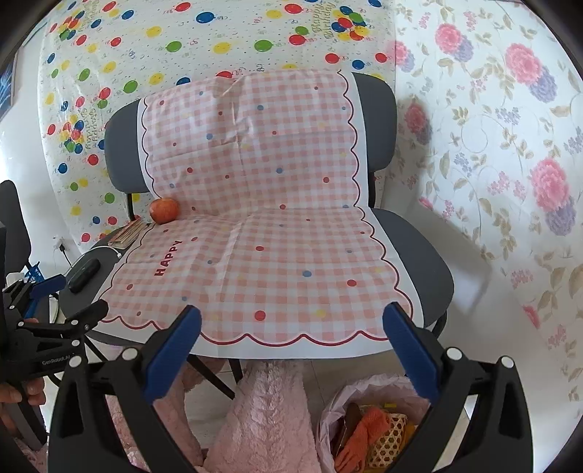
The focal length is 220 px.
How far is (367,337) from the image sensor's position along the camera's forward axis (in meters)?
0.28

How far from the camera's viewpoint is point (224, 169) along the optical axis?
503 mm

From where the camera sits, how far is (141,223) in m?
0.50

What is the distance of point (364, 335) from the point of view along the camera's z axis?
0.28 meters

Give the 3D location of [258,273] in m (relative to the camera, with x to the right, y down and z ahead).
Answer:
(-0.052, 0.046, 0.358)

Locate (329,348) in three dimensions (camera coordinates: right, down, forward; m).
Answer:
(0.051, 0.136, 0.274)

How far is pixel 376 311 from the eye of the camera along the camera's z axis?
29.4cm

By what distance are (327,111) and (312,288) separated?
0.40m

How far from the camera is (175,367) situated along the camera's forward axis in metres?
0.07

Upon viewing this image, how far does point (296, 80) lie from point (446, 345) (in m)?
0.92

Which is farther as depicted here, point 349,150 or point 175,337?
point 349,150

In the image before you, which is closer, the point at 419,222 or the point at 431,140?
the point at 431,140

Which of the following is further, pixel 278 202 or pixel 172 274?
pixel 278 202

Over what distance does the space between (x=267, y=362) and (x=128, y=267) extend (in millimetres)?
342

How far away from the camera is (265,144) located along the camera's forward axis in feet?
1.57

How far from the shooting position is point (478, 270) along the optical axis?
45.2 cm

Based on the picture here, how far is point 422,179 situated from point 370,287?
0.53m
